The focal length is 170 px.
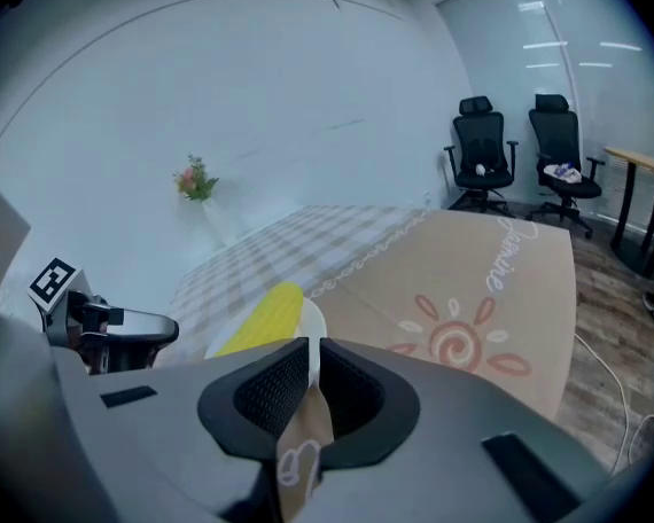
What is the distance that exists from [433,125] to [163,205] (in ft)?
6.522

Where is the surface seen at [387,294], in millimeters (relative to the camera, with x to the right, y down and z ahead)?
(67, 37, 186)

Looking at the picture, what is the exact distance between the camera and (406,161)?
110.1 cm

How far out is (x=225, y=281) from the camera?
1.225ft

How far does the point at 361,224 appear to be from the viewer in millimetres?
367

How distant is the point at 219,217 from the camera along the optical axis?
2.251 ft

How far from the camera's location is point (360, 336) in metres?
0.155

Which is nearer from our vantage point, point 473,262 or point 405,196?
point 473,262

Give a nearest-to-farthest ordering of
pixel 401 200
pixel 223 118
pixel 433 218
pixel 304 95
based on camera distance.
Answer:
1. pixel 433 218
2. pixel 223 118
3. pixel 304 95
4. pixel 401 200

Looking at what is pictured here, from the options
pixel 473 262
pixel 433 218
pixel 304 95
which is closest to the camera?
pixel 473 262

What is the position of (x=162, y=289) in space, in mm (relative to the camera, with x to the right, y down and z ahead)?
(-782, 147, 631)

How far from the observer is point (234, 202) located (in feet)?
2.287

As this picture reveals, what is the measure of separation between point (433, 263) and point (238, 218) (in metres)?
0.783

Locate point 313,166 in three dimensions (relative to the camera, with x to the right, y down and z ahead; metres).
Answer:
(-0.064, -0.479, 0.801)

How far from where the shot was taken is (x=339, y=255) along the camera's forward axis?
0.292 m

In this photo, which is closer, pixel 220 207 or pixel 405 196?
pixel 220 207

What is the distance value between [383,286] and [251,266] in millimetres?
311

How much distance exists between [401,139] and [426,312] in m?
1.326

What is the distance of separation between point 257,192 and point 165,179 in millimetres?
427

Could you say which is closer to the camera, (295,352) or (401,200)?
(295,352)

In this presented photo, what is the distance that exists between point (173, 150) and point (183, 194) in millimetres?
207

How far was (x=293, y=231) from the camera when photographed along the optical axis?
502mm

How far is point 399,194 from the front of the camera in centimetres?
117.0
